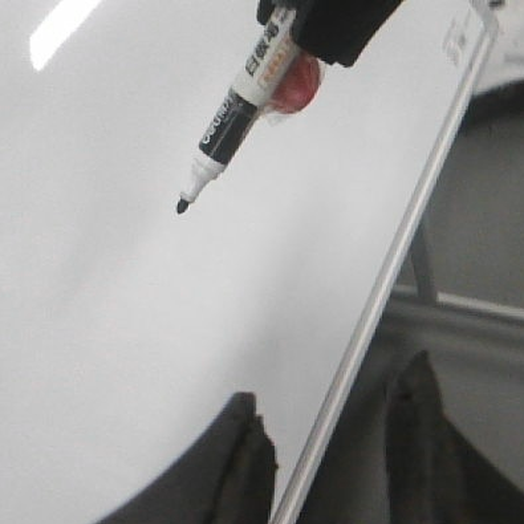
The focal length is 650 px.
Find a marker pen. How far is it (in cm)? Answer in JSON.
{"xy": [265, 66], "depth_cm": 24.6}
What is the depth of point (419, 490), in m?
0.098
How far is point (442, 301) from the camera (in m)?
1.404
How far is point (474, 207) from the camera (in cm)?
168.0
